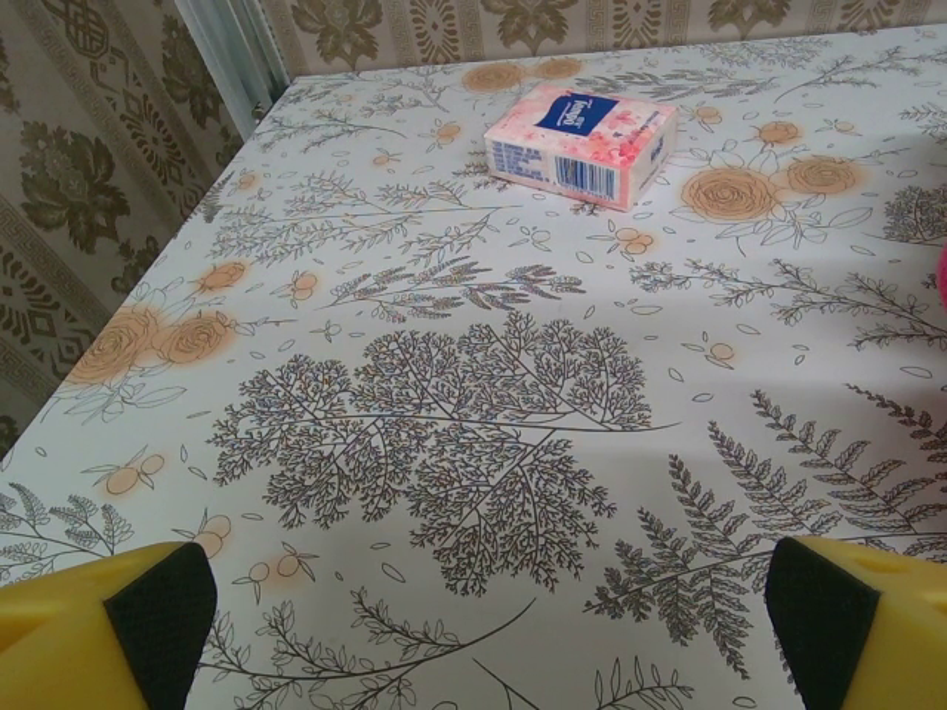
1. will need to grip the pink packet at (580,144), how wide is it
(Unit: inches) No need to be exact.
2 in
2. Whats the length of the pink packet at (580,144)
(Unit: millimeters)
80 mm
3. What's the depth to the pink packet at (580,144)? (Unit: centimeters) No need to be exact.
25 cm
